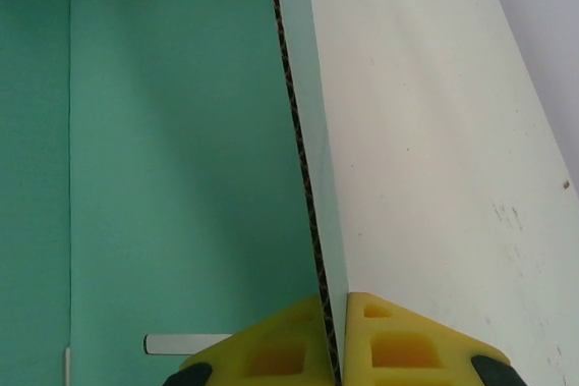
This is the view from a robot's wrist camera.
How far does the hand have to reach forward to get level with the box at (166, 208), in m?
Around 0.061 m.
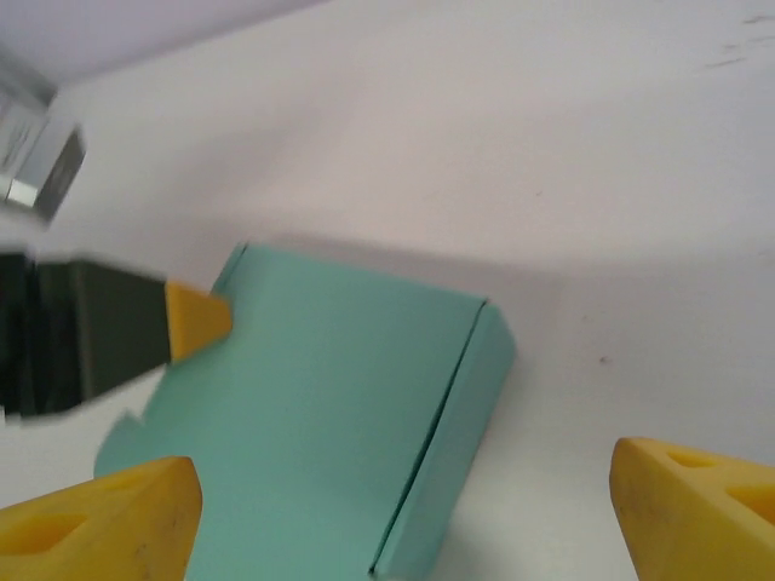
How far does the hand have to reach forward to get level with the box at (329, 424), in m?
Around 0.068 m.
